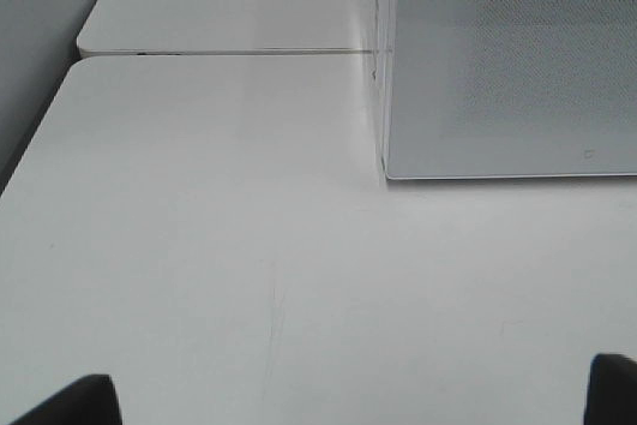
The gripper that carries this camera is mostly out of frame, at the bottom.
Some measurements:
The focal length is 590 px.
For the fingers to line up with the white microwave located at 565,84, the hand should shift 16.6 centimetres to the right.
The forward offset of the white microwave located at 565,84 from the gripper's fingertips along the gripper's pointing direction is 37.6 centimetres.
